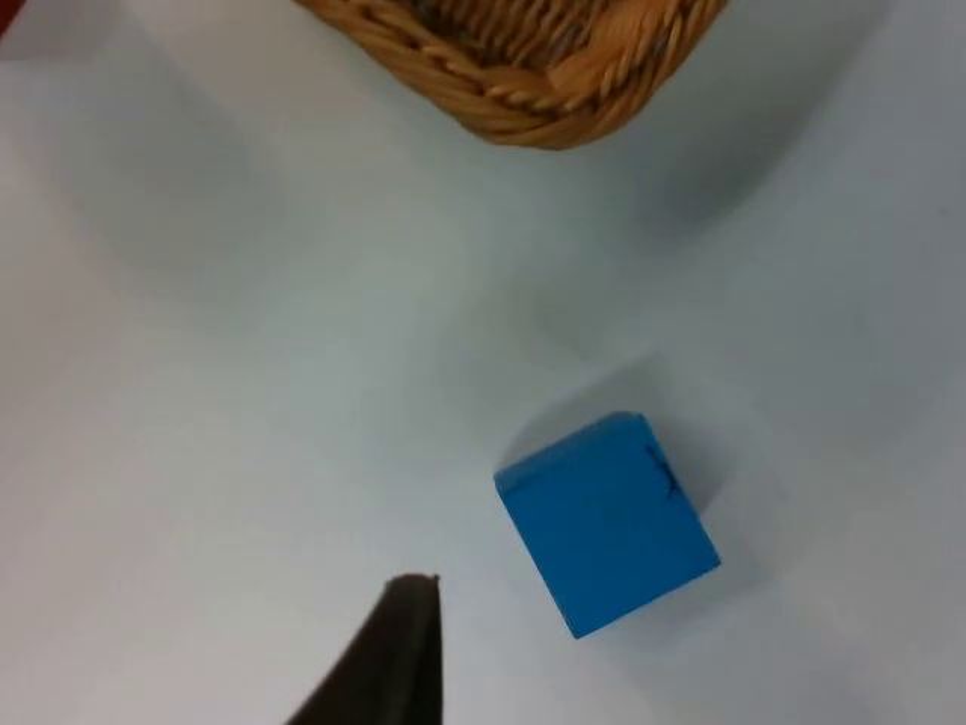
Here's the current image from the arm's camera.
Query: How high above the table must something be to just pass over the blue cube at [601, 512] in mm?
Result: Its top is 46 millimetres up.
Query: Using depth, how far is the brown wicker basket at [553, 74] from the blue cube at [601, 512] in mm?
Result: 135 millimetres
